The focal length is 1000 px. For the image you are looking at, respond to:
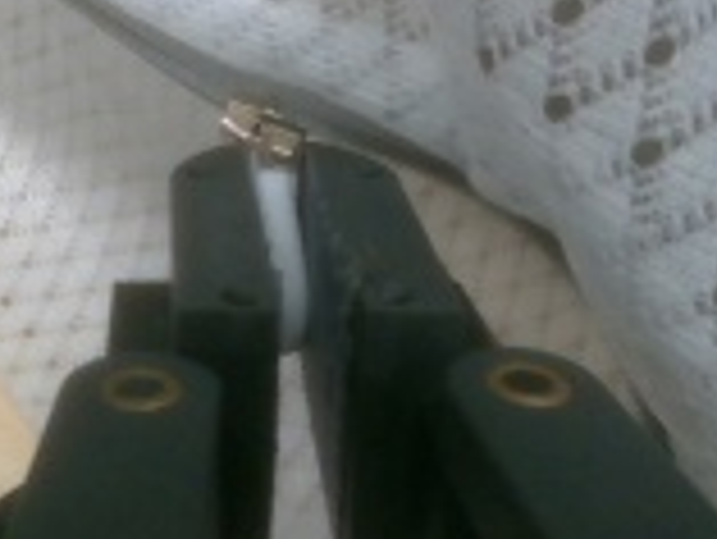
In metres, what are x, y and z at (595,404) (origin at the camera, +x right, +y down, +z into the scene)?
(0.015, 0.009, 0.072)

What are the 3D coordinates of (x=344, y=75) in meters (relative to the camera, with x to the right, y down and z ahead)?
(-0.002, -0.024, 0.123)

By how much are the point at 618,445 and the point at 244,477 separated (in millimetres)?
28

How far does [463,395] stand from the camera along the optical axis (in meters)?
0.071

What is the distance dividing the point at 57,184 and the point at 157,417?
0.387 feet

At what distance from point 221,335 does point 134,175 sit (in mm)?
103

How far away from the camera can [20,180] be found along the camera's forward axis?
0.573 feet

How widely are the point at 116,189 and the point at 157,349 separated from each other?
0.101 meters

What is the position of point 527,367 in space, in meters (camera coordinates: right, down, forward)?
(0.011, 0.007, 0.074)

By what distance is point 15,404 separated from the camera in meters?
0.175

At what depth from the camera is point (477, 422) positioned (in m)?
0.068

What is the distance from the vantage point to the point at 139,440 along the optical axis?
0.064 m

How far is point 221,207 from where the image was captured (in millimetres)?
89

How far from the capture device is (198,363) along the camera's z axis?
7.6 centimetres

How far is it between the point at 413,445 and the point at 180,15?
70mm

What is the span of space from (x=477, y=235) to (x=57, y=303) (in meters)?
0.074

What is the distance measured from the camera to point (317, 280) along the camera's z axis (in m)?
0.087

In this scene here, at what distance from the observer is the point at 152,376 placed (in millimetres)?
71
